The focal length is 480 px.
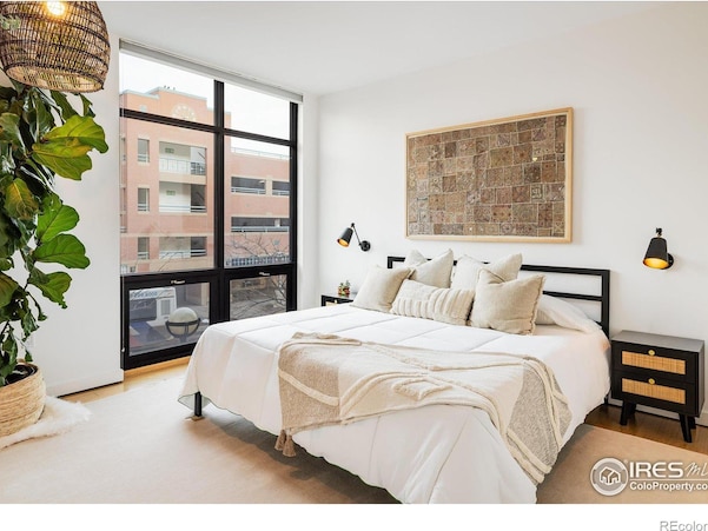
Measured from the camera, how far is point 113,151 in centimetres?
360

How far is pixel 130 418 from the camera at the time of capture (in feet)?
9.82

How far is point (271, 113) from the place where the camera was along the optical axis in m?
4.91

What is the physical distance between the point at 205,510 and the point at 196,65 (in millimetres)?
3501

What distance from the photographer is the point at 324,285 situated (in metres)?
5.16

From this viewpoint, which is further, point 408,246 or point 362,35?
point 408,246

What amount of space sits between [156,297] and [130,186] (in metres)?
0.95

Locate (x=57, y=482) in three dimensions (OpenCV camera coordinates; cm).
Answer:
(-137, 100, 223)

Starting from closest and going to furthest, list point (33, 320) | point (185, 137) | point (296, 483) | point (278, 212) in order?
1. point (296, 483)
2. point (33, 320)
3. point (185, 137)
4. point (278, 212)

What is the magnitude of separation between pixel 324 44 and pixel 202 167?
1.58 meters

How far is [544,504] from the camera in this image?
2.04 meters

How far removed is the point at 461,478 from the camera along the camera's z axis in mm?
1655

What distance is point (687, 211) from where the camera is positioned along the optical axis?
9.63 feet

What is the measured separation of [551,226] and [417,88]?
5.65ft

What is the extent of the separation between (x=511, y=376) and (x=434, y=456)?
1.79 feet

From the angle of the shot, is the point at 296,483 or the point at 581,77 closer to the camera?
the point at 296,483

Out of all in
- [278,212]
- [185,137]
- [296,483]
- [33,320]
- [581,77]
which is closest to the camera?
[296,483]

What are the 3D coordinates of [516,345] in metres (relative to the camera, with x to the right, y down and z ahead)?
(0.89, 0.44, 2.62)

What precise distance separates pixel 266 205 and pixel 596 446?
11.7 ft

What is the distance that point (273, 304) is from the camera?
5070 mm

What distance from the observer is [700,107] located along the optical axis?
2.88 metres

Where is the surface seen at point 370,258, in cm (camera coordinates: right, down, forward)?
(16, -7, 466)
